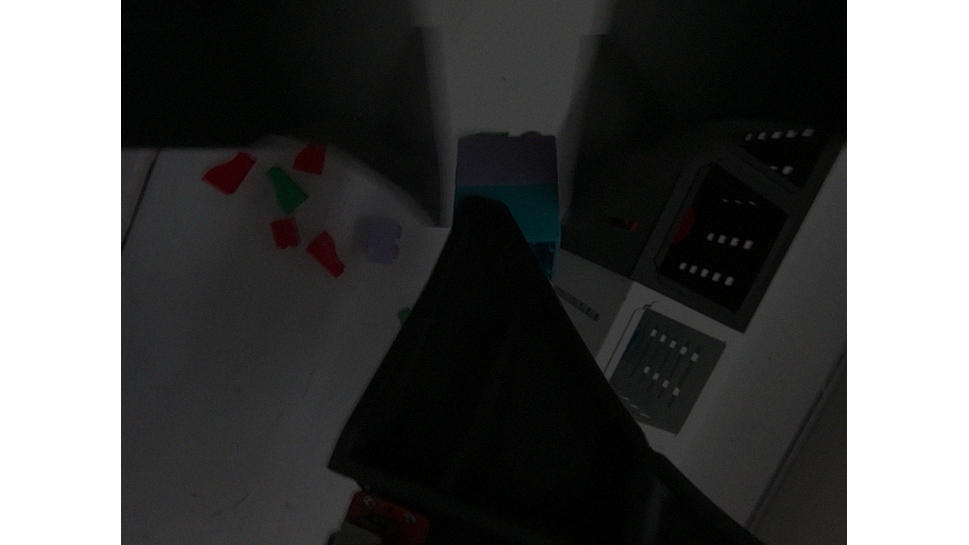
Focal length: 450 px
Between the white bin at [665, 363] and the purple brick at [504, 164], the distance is 27.1 cm.
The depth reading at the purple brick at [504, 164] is 13.8 cm.
